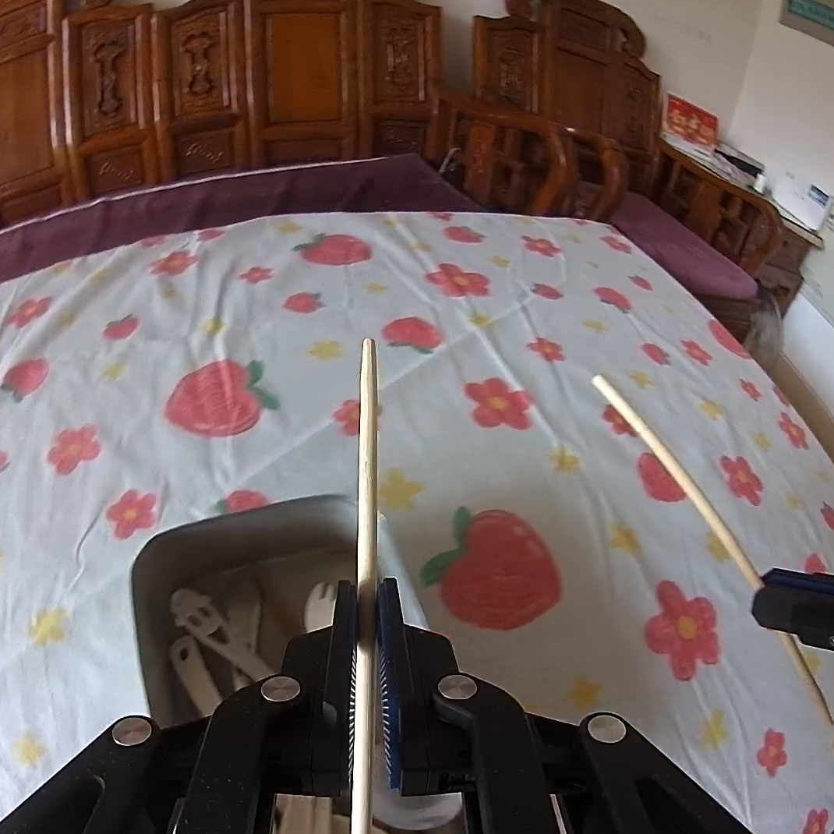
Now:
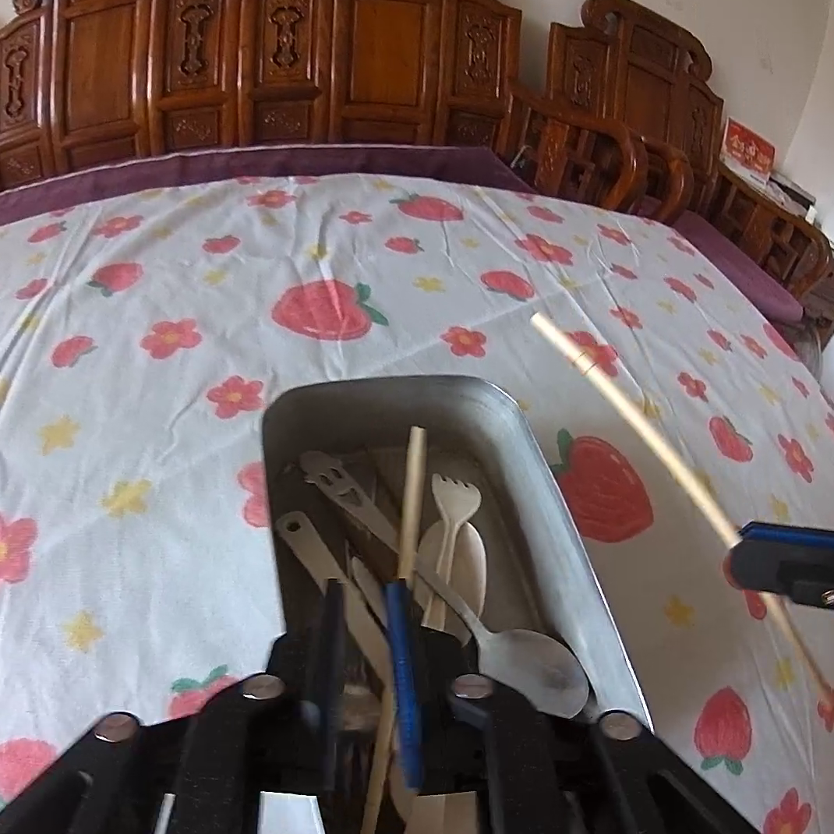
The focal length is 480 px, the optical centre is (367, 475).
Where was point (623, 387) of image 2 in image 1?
[536, 440]
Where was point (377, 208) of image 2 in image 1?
[280, 259]
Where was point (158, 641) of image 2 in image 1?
hidden
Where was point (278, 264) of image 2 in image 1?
[174, 347]
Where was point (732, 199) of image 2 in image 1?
[676, 177]
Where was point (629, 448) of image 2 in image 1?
[537, 515]
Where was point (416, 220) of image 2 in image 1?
[320, 267]
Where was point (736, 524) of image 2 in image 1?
[661, 580]
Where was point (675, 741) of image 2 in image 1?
hidden
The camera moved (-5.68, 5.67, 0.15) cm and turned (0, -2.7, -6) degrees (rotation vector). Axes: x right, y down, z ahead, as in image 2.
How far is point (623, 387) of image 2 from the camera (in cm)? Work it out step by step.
Match in image 1: (536, 440)
Lens distortion: too large to triangulate
Depth by eye ≈ 33.0 cm
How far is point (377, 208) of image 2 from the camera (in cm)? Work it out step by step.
Match in image 1: (280, 259)
Lens distortion: too large to triangulate
Depth by eye ≈ 46.5 cm
